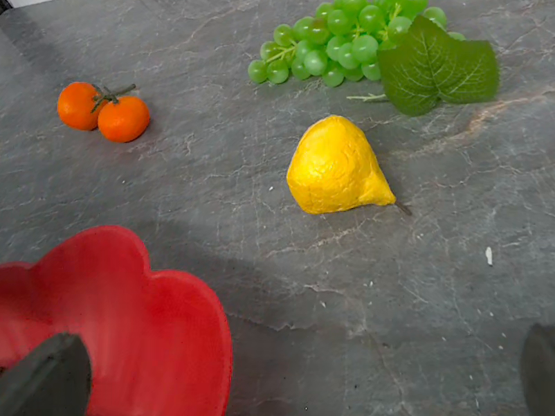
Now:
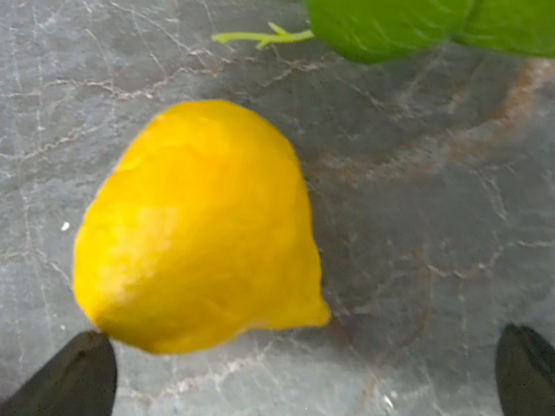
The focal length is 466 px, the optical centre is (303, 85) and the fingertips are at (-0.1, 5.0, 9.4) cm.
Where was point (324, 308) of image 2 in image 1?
[390, 198]
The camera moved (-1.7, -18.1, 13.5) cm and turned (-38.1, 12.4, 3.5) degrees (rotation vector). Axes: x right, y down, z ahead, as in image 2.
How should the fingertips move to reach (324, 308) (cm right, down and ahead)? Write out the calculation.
In image 1: (390, 198)
Lens distortion: small
Without the rotation = (390, 198) rotated by (38.1, -12.4, -3.5) degrees = (284, -130)
Parallax in y = -130 - 308 = -438 px
Pixels from centre = -130 - 85 = -215 px
Depth = (focal length * move down - pixels from centre * move ahead) / parallax = (466 * (-18.1) - (-215) * 13.5) / (-438) = (-8434.6 - (-2902.5)) / (-438) = -5532.1 / (-438) = 12.6 cm
Right of the camera ≈ 0.6 cm
Down from the camera ≈ 5.7 cm
From the fingertips = (right, down, depth) - fingertips = (0.6, 5.7, 12.6) - (-0.1, 5.0, 9.4) = (0.7, 0.7, 3.2) cm
Is that point where the fingertips would close? no
